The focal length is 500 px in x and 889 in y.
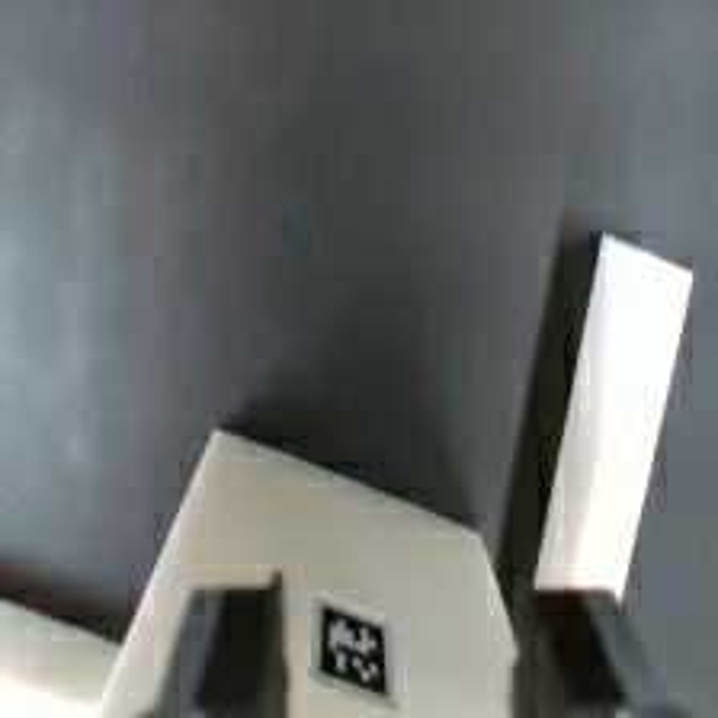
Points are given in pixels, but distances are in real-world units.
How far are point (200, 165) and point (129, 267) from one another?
0.04 m

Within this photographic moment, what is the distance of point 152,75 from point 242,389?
78 mm

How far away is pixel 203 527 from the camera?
0.552ft

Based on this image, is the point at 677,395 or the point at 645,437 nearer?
the point at 645,437

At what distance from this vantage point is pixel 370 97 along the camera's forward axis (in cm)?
20.1

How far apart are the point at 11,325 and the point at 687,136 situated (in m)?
0.28

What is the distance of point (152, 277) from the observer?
0.680 ft

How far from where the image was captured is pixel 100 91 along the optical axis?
19.7cm

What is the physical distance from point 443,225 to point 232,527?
0.11 m

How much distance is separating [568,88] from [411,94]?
6.3 centimetres

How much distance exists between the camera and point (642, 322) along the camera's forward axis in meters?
0.19

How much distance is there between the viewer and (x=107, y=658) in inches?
8.74

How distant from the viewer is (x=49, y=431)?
0.21 meters

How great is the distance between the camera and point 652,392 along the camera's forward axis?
0.19 metres

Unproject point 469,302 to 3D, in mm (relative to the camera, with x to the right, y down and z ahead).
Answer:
(44, -12, 213)

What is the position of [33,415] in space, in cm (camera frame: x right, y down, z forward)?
(-13.9, 1.5, 21.3)

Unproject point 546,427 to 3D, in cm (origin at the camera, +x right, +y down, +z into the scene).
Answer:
(8.0, 1.8, 22.2)

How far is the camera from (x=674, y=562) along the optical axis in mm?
234

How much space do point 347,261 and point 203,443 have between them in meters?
0.08

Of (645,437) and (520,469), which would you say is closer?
(645,437)
